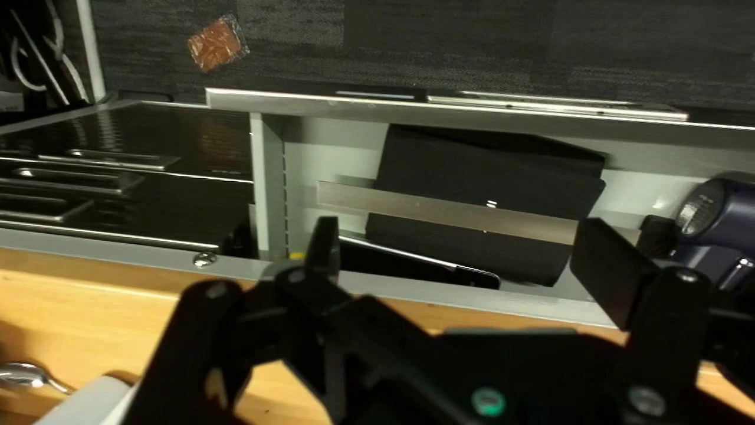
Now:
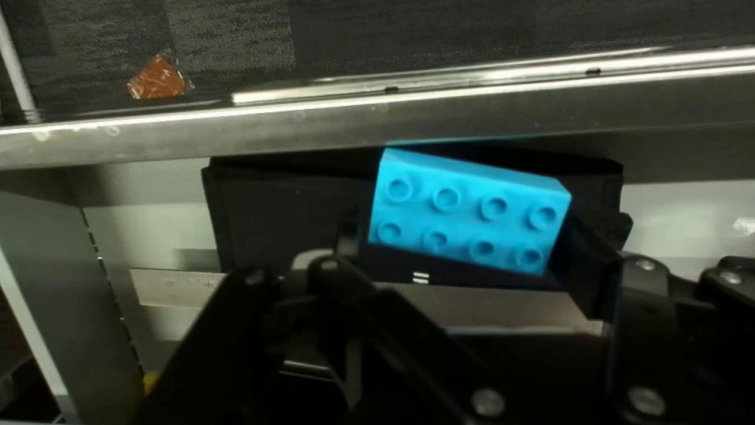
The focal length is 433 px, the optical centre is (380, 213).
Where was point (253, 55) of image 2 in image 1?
[306, 32]
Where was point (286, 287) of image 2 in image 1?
on the gripper
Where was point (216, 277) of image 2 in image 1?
[359, 194]
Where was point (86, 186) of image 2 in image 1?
[289, 129]
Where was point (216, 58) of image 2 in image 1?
[272, 30]
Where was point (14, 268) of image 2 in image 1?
[267, 169]
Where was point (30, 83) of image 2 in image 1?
[96, 25]
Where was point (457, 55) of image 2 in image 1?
[481, 60]
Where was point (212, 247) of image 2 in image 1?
[358, 176]
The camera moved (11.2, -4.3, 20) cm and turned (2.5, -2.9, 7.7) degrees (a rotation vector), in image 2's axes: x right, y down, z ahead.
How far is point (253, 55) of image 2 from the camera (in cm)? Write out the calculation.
Match in image 1: (306, 32)
Lens distortion: small
Without the rotation = (306, 32) rotated by (-2.5, 2.9, -7.7) degrees = (308, 65)
Parallax in x = 308 − 253 = 55 px
Pixels from centre = 308 − 380 = -72 px
Depth = (focal length × move right − pixels from centre × move ahead) ÷ parallax = (433 × 11.2 − (-72) × 20) ÷ 55 = (4849.6 − (-1440)) ÷ 55 = 6289.6 ÷ 55 = 114.4 cm
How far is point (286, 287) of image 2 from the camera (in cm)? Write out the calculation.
Match in image 1: it moves with the camera, so can't triangulate
Depth ≈ 11.9 cm
